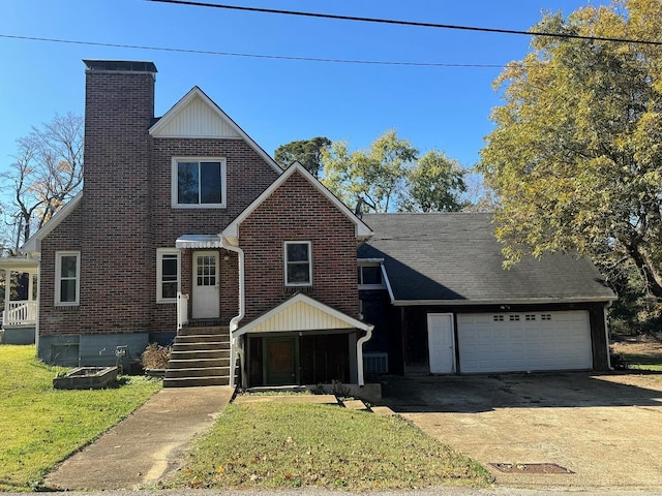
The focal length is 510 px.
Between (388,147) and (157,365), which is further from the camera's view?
(388,147)

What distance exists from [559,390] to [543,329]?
4.00 m

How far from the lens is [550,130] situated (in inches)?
604

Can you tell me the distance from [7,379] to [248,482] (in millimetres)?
9935

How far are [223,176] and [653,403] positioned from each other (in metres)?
13.4

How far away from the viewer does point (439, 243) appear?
2019 cm

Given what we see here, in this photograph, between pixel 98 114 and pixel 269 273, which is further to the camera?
pixel 98 114

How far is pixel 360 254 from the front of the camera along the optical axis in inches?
725

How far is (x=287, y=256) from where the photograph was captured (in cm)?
1310

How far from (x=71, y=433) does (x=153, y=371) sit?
5921 mm

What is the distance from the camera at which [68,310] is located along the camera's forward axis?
15492 mm

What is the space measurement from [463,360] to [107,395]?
1127 centimetres

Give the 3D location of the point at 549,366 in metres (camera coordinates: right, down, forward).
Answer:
(7.59, 4.11, 17.64)

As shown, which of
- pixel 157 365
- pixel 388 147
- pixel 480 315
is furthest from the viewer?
pixel 388 147

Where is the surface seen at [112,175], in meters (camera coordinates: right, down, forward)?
(-6.87, -2.29, 15.97)

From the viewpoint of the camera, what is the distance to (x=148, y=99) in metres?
16.3

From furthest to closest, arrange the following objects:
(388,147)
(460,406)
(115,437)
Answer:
(388,147), (460,406), (115,437)

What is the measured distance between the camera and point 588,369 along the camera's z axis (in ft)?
58.4

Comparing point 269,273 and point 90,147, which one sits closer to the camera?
point 269,273

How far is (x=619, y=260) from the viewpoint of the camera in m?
17.8

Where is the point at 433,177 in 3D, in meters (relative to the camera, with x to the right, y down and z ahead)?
(7.57, -5.21, 37.41)

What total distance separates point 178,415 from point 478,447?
17.5ft

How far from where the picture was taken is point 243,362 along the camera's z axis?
12156mm
